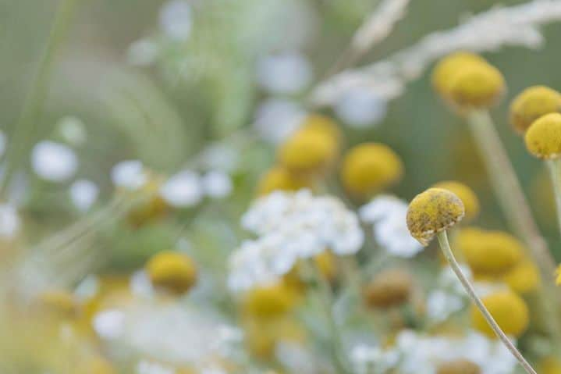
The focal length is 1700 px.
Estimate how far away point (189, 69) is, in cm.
58.1
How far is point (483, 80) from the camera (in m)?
0.46
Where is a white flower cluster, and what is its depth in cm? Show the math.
Position in the image: (291, 235)
Endpoints: (229, 264), (348, 210)
Apparent span = √((348 − 229)² + (264 − 210)²) = 131 px
Physical span ≈ 3.6 cm
Depth = focal length × physical span ÷ apparent span = 1700 × 3.6 ÷ 131 = 46.7 cm
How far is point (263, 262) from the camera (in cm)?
46.4
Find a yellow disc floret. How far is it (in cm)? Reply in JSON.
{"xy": [555, 138], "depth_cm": 38.8}
